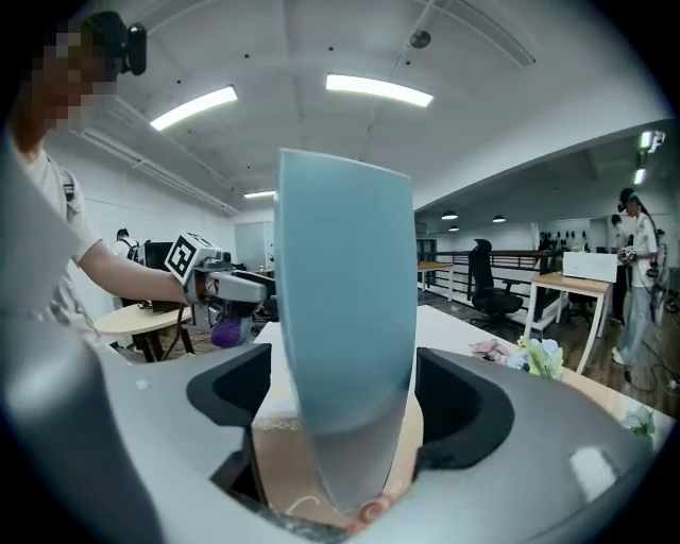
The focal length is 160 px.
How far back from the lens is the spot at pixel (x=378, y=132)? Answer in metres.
2.84 m.
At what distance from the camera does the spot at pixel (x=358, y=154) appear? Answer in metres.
3.74 m.
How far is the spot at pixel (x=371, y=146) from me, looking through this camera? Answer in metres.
3.35 m.
